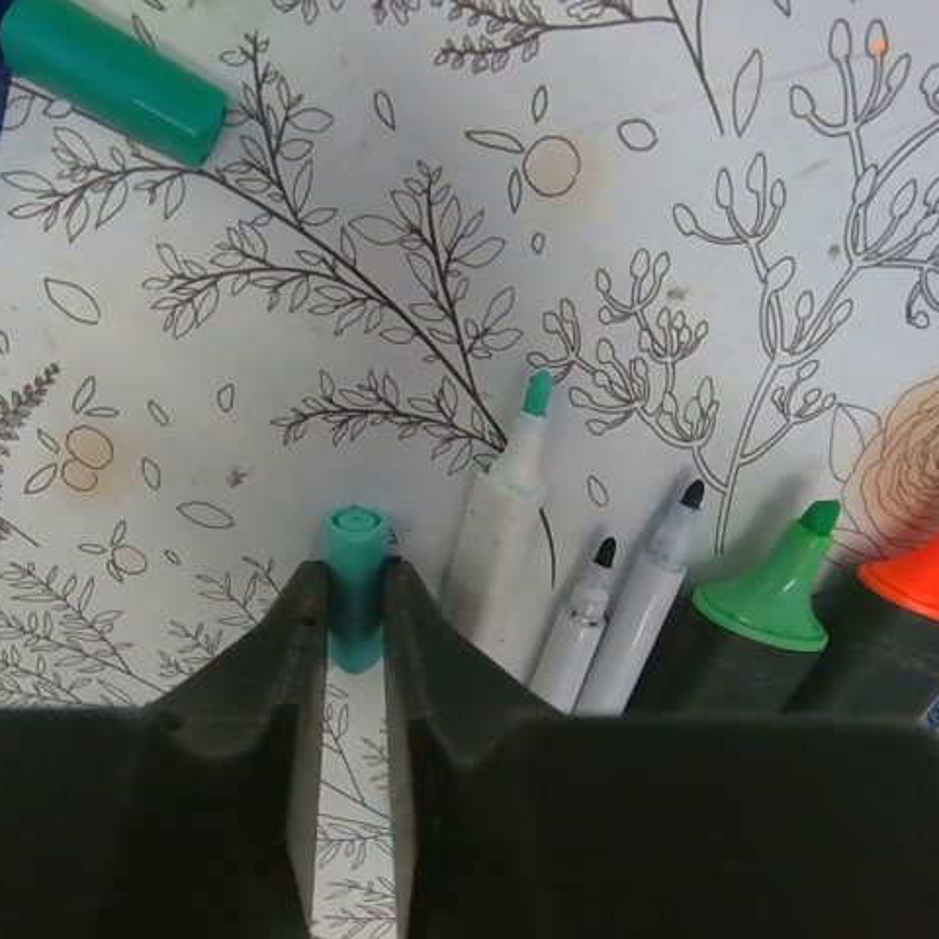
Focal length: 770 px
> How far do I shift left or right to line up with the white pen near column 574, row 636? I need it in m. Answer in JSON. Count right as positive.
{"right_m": 0.042}
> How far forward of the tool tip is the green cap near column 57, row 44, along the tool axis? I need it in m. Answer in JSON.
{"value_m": 0.032}
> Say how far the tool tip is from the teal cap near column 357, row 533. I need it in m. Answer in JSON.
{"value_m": 0.014}
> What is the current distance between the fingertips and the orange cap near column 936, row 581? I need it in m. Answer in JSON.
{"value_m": 0.106}
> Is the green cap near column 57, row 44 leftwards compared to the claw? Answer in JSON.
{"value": true}
